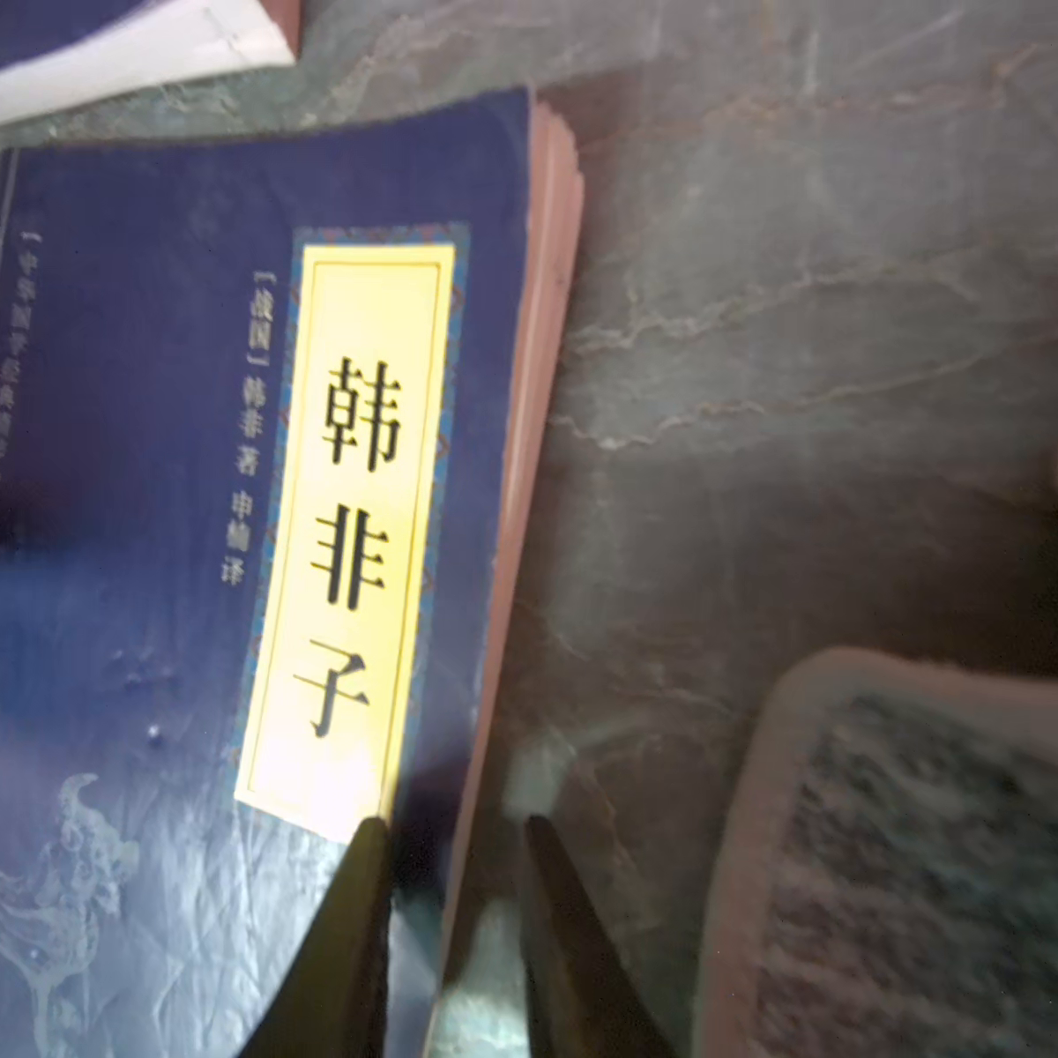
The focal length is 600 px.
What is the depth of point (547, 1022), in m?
0.079
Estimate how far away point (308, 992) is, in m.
0.063
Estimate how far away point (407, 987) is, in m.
0.094
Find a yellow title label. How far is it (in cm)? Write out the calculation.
Pixel: (334, 670)
Edge pixels: (312, 830), (384, 245)
Size in the image = √((384 − 312)² + (830 − 245)²) = 589 px
True size ≈ 9.1 cm
Depth = focal length × true size / size in the image = 600 × 9.1 / 589 = 9.3 cm
